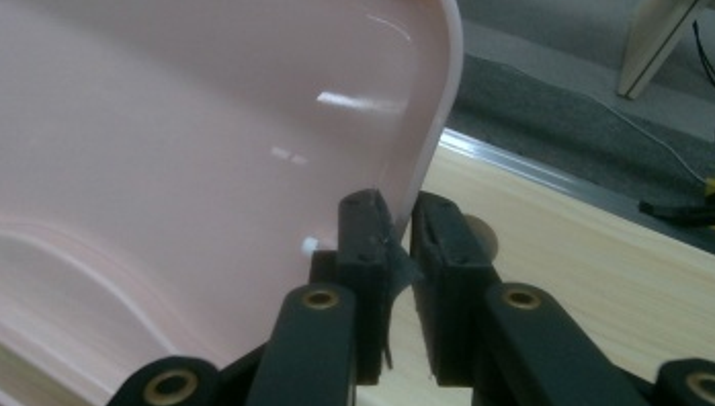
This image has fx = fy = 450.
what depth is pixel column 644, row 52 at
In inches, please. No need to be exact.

51 in.

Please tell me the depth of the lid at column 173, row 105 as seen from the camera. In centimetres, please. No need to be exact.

17 cm.

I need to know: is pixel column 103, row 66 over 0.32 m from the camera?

No.

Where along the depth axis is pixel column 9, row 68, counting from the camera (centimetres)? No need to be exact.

18 cm.

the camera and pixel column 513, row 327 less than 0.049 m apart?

No.

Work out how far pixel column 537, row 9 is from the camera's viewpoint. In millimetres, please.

1631 mm.

